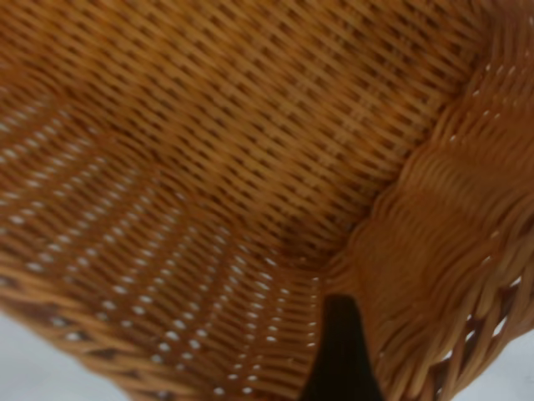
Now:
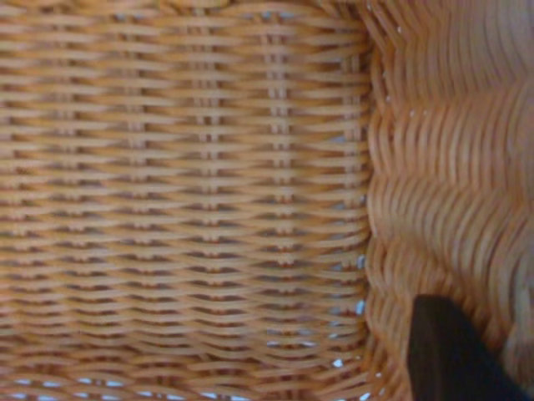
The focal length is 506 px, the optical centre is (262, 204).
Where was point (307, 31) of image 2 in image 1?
out of view
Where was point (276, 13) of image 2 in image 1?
out of view
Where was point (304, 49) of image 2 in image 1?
out of view
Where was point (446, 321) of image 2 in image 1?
on the gripper
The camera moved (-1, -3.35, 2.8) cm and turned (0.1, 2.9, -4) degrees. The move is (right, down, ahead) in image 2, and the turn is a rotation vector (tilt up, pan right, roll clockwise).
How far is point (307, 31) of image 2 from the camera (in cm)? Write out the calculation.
Match in image 1: out of view, so can't triangulate
Depth by eye ≈ 16.1 cm
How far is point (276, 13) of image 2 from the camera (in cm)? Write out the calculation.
Match in image 1: out of view, so can't triangulate
Depth by eye ≈ 16.0 cm
